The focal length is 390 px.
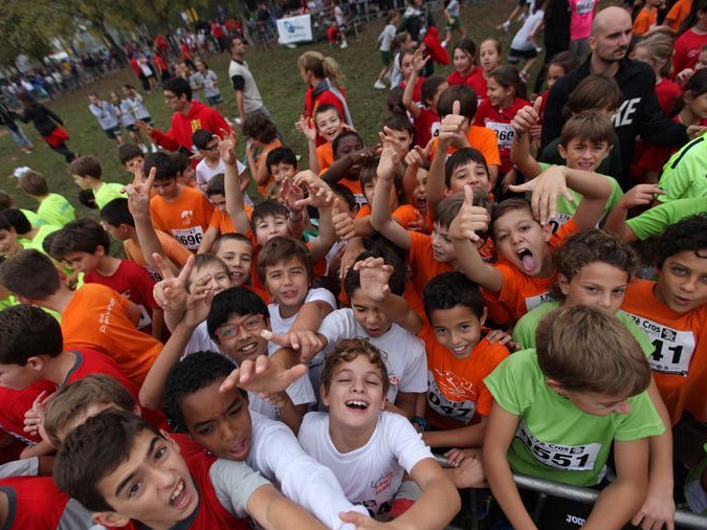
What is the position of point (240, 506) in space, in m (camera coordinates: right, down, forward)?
(-0.55, 1.16, 1.87)

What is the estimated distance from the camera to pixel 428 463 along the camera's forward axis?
75.1 inches

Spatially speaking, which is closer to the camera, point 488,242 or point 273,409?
point 273,409

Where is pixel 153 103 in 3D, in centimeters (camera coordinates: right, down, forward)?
(-982, -793, 1882)

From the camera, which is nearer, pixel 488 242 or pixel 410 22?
pixel 488 242

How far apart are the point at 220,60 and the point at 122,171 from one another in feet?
58.5

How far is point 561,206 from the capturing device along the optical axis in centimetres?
332

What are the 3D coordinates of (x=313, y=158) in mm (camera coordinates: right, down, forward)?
(-521, -1378, 5021)

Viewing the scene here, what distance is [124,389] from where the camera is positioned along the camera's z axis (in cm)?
222

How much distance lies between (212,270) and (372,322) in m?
1.42

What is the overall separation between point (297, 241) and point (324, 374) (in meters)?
1.31

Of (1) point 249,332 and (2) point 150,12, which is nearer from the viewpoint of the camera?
(1) point 249,332

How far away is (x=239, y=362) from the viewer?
281 cm

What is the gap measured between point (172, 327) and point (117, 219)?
2312 millimetres

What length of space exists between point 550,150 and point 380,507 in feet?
11.9

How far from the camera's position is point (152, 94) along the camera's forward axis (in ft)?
68.1

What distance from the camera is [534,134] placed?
4766mm

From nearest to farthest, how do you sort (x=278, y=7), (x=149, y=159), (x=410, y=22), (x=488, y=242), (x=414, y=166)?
1. (x=488, y=242)
2. (x=414, y=166)
3. (x=149, y=159)
4. (x=410, y=22)
5. (x=278, y=7)

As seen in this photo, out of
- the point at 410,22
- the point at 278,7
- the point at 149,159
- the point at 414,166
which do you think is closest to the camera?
the point at 414,166

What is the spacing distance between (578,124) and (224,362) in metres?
3.18

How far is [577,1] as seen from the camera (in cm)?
664

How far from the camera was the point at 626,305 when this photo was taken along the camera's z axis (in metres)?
2.51

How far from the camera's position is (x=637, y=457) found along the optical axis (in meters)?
1.97
